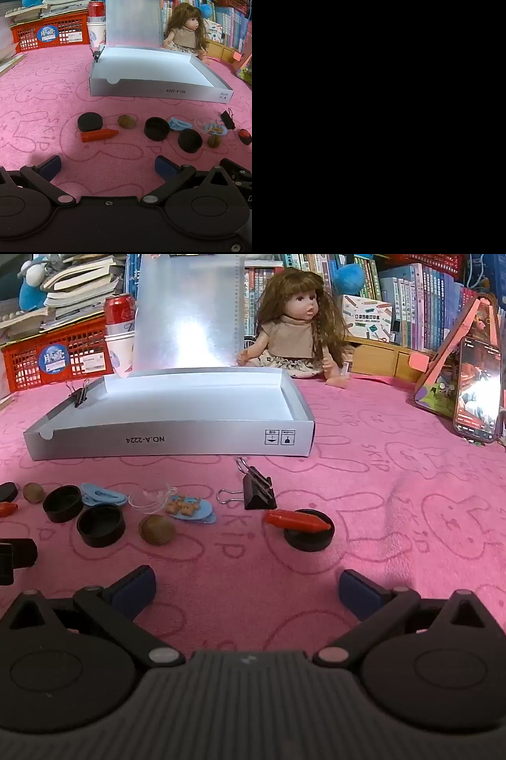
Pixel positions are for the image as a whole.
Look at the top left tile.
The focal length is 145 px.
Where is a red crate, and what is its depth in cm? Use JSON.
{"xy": [51, 33], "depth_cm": 50.2}
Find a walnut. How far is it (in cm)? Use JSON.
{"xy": [214, 141], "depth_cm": 16.0}
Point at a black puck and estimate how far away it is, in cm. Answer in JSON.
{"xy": [90, 122], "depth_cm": 19.0}
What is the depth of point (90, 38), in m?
0.478
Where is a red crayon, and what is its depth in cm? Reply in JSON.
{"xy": [99, 135], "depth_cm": 17.3}
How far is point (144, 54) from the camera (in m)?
0.389
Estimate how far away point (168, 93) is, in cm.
23.3
